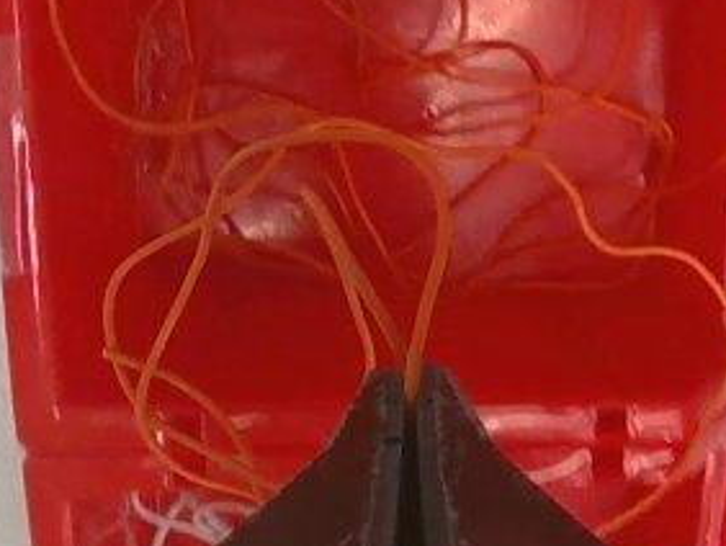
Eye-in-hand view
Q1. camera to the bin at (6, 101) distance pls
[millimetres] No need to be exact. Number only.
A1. 192

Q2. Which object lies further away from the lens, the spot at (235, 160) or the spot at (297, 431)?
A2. spot at (235, 160)

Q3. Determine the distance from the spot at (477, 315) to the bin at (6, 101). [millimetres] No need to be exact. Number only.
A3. 125

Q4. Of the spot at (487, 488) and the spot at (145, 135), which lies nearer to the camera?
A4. spot at (487, 488)

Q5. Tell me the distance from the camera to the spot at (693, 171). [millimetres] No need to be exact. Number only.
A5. 250

